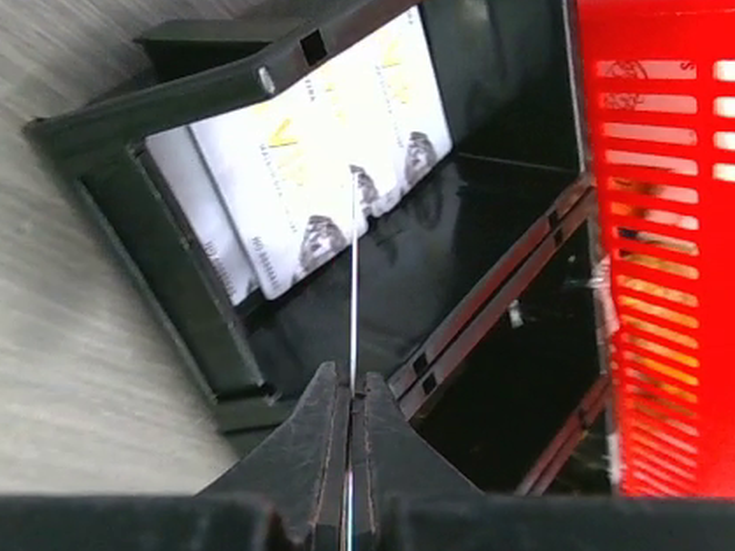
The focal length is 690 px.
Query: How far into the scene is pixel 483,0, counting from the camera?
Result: 26.3 cm.
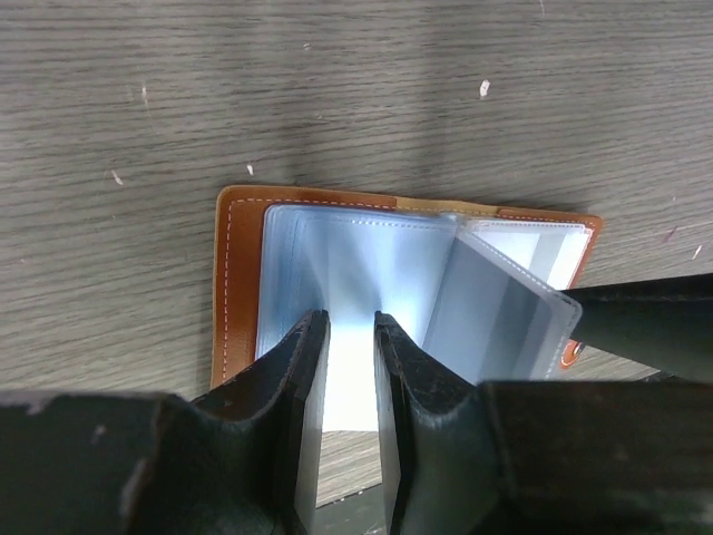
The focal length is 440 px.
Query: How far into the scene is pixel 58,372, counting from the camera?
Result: 13.1 cm.
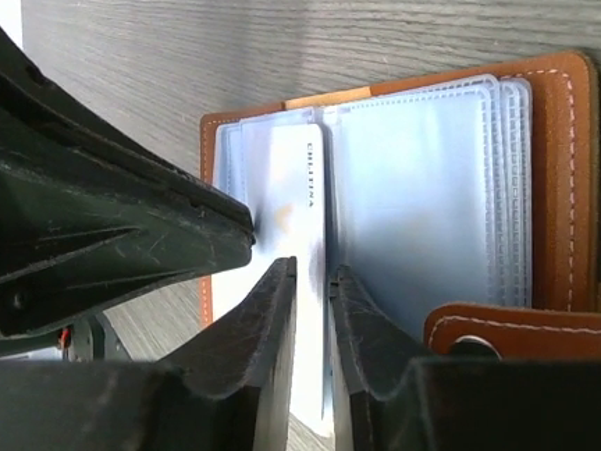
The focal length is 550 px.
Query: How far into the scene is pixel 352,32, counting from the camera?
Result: 14.8 cm.
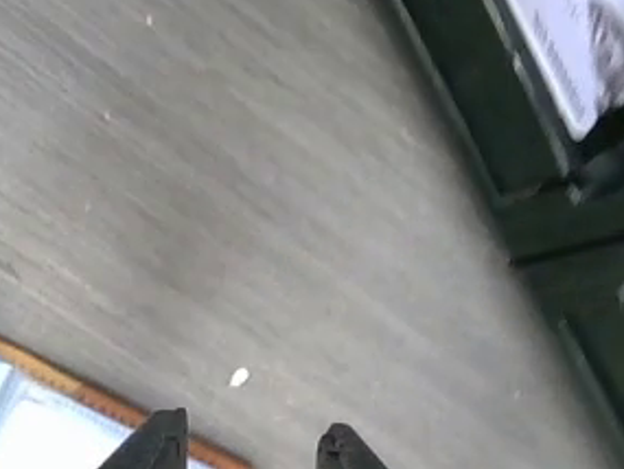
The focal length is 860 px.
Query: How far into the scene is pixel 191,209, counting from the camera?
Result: 22.6 cm.
